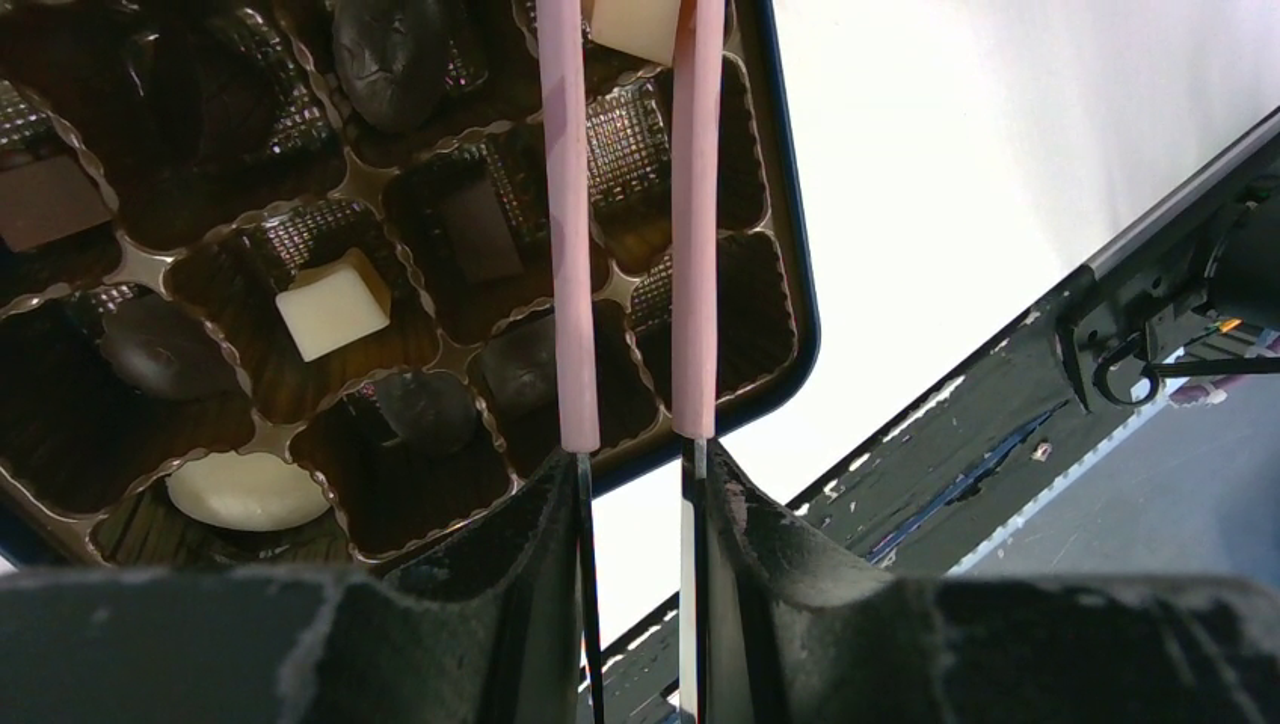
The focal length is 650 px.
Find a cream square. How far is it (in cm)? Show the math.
Position in the image: (335, 302)
Endpoints: (287, 325), (383, 281)
Apparent span = √((383 - 287)² + (325 - 281)²) = 106 px
Physical span ≈ 2.3 cm
Distance = focal length × physical span / apparent span = 650 × 2.3 / 106 = 14.1 cm
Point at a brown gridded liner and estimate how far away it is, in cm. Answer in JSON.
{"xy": [215, 234], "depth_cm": 12.8}
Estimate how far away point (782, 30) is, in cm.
19.8
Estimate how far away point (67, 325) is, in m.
0.15
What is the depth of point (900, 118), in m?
0.23
